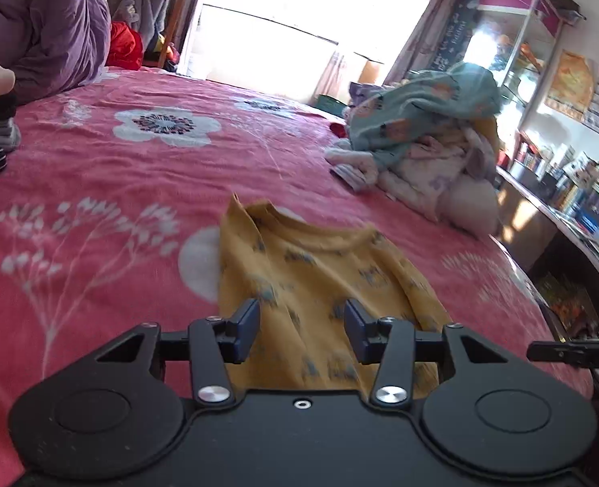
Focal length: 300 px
Based on this photo, what's the distance between the pink floral bedspread at pixel x=100, y=187 and the mustard-yellow garment at pixel x=322, y=275? Measure in millimetres. Answer in a sentence.
It's about 275 millimetres.

Camera-to-point at x=250, y=69 range? Measure in millimetres. Tell me briefly.
Around 3045 millimetres.

Need depth of the point at x=339, y=209 from the camera. Measure in millimetres. Tell me briefly.
445 millimetres, roughly.

Judging from the image, how far is the point at x=181, y=245 from the point at x=376, y=326? Measure in millimetres. Tell me briefly.
Roughly 226 millimetres in a straight line.

Determine whether the pink floral bedspread at pixel x=100, y=187 is positioned farther from the camera than the point at x=473, y=41. Reply YES or NO.
NO.

